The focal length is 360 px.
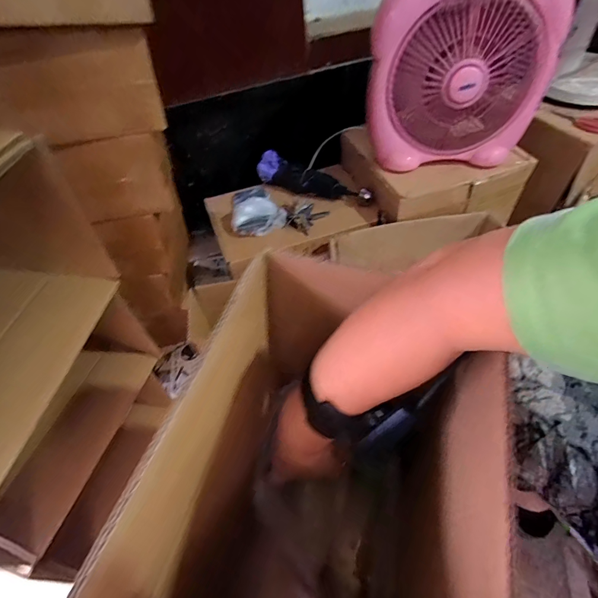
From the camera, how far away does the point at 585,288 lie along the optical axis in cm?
15.7

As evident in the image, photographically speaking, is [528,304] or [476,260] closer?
[528,304]

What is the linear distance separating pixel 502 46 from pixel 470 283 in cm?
64.0

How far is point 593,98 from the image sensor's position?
0.853 m

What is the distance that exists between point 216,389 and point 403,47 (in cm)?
66.6

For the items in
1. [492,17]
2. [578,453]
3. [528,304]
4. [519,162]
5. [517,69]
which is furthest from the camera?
[519,162]

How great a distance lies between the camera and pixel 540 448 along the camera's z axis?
13.69 inches

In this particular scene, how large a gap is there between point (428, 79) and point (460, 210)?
0.850ft

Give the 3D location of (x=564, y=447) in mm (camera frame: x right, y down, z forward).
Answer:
(253, 141, 340)

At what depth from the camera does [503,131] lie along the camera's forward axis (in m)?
0.757

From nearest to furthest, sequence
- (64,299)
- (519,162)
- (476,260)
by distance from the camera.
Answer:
(476,260), (64,299), (519,162)

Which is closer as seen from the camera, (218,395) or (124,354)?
(218,395)

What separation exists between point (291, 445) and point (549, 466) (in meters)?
0.255

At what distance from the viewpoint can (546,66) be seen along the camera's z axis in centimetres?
65.1

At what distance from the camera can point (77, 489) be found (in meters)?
0.504

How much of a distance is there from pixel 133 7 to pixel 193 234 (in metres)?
0.595

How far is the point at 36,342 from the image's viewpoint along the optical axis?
43.5 centimetres

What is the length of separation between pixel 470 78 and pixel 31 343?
78.7cm

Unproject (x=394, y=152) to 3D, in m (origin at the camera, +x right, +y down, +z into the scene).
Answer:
(0.203, -0.311, 0.757)

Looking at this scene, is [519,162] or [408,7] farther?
[519,162]

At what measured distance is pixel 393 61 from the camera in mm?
642

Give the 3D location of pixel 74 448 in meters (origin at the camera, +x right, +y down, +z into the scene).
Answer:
(-0.334, 0.223, 0.531)

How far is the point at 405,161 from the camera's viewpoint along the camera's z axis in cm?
76.7
